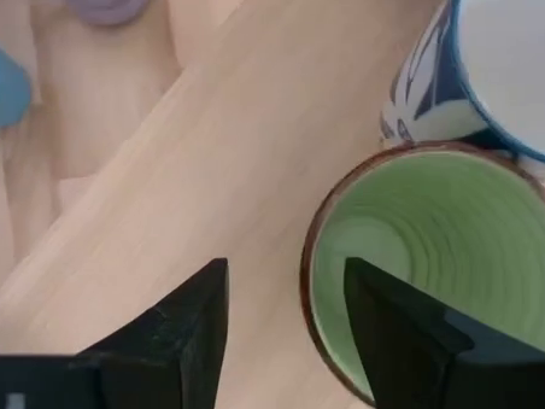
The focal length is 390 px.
camera range to pixel (417,142): 133 millimetres
nearest pick (the green mug near (447,257), pixel (514,395)): pixel (514,395)
closest to lens, pixel (69,319) or pixel (504,344): pixel (504,344)
